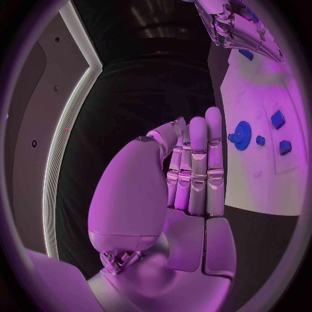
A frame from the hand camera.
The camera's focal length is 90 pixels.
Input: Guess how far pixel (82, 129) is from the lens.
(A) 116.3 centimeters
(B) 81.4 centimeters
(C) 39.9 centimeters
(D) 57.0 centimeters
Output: (B)
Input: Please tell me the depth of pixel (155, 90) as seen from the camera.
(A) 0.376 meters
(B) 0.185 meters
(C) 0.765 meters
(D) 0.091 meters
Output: (C)
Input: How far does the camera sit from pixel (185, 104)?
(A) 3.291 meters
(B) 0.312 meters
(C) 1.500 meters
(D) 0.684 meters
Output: (D)
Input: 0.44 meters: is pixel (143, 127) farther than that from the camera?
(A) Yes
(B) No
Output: (A)
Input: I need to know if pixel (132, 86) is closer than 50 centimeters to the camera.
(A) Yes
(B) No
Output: (B)
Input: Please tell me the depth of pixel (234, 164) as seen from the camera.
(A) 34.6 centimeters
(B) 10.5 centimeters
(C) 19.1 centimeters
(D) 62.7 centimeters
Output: (C)
